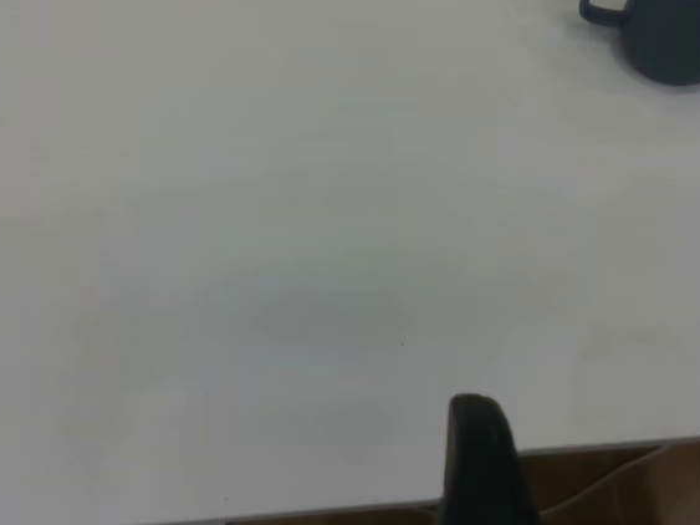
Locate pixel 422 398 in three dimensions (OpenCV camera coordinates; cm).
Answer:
(4.5, 8.4, 47.0)

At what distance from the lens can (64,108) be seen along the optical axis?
22.48 inches

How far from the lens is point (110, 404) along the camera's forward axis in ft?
1.549

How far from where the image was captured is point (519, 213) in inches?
20.84

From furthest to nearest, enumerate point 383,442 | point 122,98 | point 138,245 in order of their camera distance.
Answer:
1. point 122,98
2. point 138,245
3. point 383,442

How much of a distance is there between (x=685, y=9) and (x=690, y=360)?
22.9cm

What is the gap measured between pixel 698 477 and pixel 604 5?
2.433ft

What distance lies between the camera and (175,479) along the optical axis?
453 mm

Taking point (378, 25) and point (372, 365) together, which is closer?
point (372, 365)

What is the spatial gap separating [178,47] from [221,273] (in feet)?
0.651

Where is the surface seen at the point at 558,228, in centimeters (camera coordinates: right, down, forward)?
(14.3, -2.3, 52.4)

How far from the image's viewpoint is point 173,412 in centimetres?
47.0

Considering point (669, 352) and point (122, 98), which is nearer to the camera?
point (669, 352)

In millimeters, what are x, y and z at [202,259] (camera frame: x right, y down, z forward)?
(-100, -2, 516)

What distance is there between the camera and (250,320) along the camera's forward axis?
0.496 m

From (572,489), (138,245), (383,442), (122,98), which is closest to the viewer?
(383,442)

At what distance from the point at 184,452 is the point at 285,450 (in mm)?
61

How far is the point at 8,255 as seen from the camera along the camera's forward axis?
51.8cm

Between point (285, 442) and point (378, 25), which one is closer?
point (285, 442)

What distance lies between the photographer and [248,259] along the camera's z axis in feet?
1.691

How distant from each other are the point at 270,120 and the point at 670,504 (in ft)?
2.728

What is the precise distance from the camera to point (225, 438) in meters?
0.463

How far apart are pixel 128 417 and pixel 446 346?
8.01 inches
